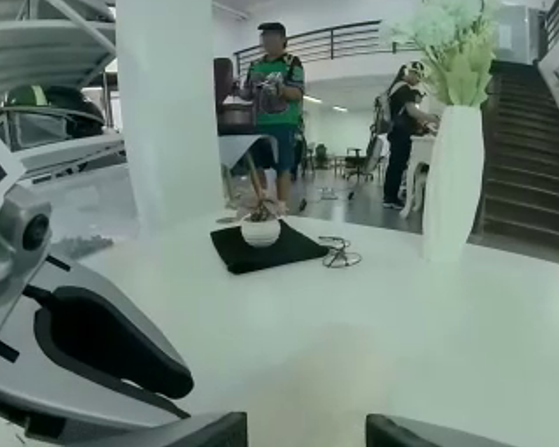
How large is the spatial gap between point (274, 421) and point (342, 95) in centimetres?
638.9

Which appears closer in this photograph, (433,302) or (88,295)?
(88,295)

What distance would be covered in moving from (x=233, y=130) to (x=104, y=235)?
102.6 cm

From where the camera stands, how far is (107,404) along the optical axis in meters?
0.09

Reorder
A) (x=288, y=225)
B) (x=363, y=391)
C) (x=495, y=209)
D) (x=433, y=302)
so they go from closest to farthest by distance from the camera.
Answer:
(x=363, y=391), (x=433, y=302), (x=288, y=225), (x=495, y=209)

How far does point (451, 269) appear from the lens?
32.7 centimetres

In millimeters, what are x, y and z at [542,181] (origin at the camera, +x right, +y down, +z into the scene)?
(2545, -576, 1977)

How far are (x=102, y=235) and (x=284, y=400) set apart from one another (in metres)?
1.09

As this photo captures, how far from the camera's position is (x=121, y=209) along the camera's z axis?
40.10 inches

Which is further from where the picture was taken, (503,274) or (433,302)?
(503,274)

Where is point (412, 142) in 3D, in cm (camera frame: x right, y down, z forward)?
(126.4, -82.9, 244.1)

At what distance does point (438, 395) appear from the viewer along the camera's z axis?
0.456ft

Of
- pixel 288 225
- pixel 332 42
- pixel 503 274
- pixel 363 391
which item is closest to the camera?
pixel 363 391

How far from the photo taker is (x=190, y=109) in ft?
2.97

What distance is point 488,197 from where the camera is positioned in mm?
2091

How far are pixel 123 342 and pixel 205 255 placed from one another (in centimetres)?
30.0

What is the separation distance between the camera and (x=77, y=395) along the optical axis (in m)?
0.08

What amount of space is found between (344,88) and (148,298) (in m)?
6.28

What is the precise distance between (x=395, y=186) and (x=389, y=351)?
10.059 ft

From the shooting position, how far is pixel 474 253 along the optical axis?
0.38 meters

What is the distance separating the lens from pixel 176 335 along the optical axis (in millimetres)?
238

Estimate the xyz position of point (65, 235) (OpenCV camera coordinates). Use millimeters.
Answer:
(-805, 8, 882)
